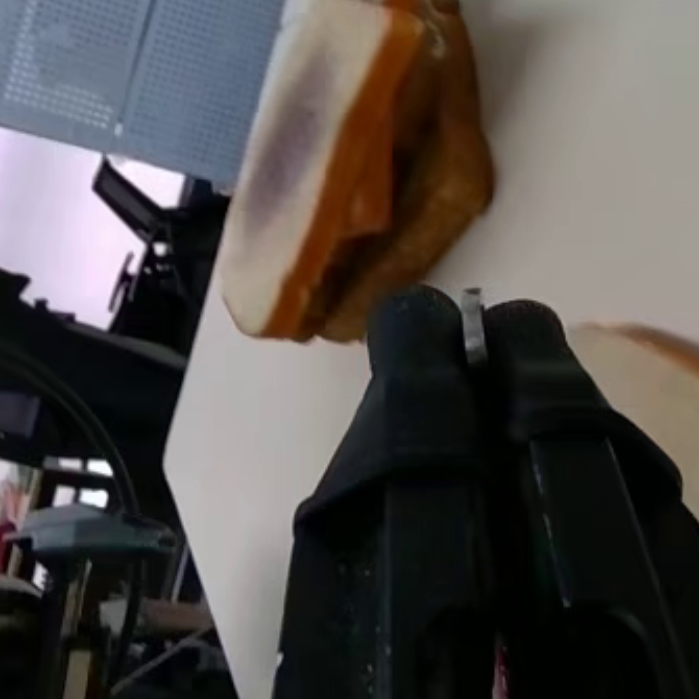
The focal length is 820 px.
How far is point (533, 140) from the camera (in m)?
0.27
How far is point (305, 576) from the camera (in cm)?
6.3
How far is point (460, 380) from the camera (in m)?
0.08
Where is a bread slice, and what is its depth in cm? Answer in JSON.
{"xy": [324, 111], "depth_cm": 29.0}
